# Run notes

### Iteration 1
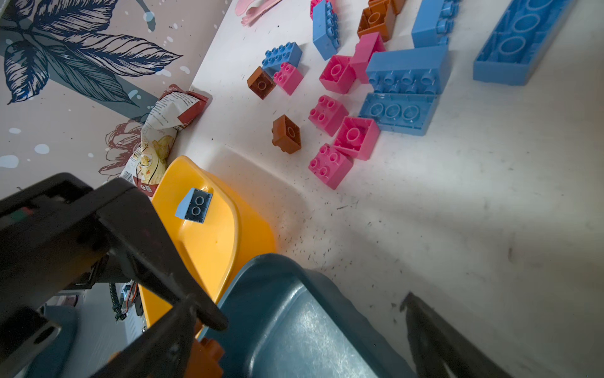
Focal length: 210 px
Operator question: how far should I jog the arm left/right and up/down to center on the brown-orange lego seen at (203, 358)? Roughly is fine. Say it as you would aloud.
left: four centimetres, down: two centimetres
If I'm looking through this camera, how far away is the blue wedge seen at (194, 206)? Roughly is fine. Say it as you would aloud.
thirty-four centimetres

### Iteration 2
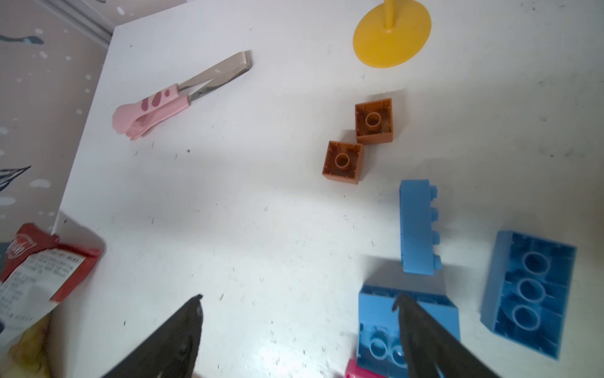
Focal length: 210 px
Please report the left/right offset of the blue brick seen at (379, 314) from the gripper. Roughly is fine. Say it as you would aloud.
right: six centimetres
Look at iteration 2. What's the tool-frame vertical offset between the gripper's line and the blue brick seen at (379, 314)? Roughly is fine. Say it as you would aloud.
down: six centimetres
